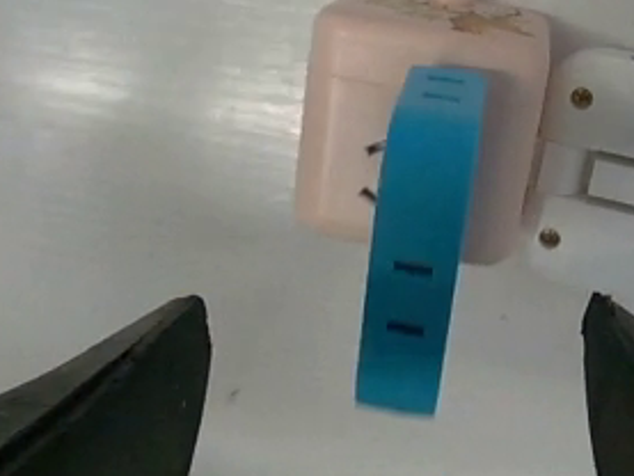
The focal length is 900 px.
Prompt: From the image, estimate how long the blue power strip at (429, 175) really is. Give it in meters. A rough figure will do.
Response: 0.07m

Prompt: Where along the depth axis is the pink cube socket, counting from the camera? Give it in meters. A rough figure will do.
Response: 0.21m

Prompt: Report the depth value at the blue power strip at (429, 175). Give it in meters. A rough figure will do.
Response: 0.16m

